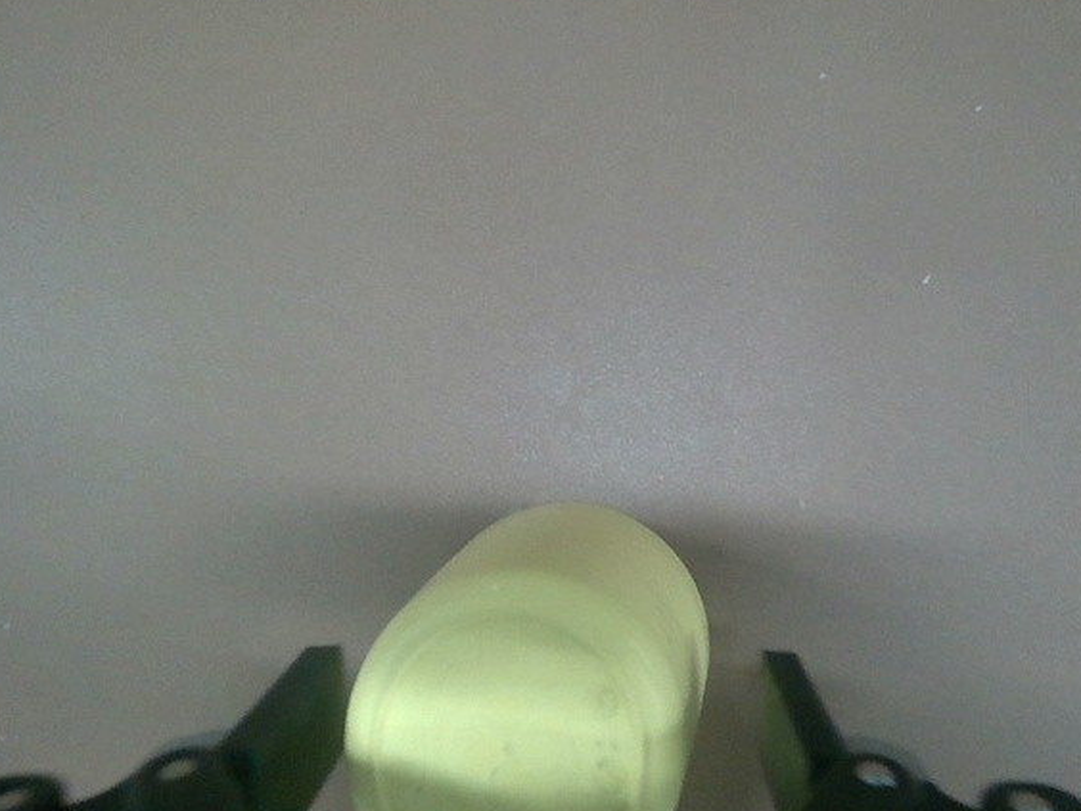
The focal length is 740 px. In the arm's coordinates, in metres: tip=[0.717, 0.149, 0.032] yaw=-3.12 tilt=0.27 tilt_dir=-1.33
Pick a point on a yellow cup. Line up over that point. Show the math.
Yellow cup: pixel (531, 698)
Spot straight below the gripper: (559, 673)
Gap right in the image ≈ 0.002 m
Gap up in the image ≈ 0.006 m (measured parallel to the ground, though from here the point appears below the landing spot)
Image right, in the arm's axes = (cos(yaw), sin(yaw)) = (cos(-3.12), sin(-3.12)) = (-1.000, -0.022)
Image up, in the arm's axes = (-sin(yaw), cos(yaw)) = (0.022, -1.000)
Move = gap right × image right + gap up × image up = 0.002 × (-1.000, -0.022) + 0.006 × (0.022, -1.000) = (-0.002, -0.006) m
Goal = tip + move = (0.717, 0.149) + (-0.002, -0.006) = (0.715, 0.143) m
Length of the move = √((-0.002)² + (-0.006)²) = 0.006 m
Already lined up (within 0.02 m)? 0.006 < 0.02, so yes
